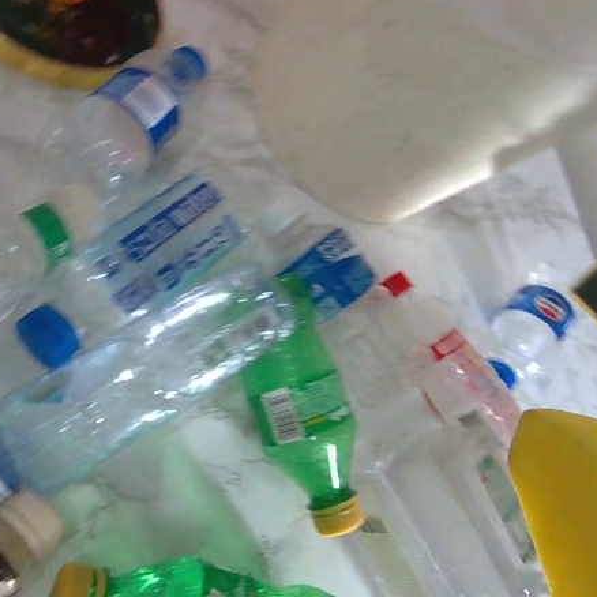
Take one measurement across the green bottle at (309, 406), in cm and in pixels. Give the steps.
Physical span ≈ 5.5 cm
Edge pixels: (259, 424), (344, 395)
Span in pixels = √((344 − 259)² + (424 − 395)²) = 90 px
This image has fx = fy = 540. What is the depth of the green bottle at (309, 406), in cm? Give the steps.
Distance from the camera = focal length × physical span ÷ span in pixels = 540 × 5.5 ÷ 90 = 33.0 cm
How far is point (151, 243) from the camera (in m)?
0.302
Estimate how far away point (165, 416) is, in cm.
26.9
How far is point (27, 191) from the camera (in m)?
0.336
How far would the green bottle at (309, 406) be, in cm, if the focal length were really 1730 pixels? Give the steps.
Distance from the camera = focal length × physical span ÷ span in pixels = 1730 × 5.5 ÷ 90 = 105.7 cm
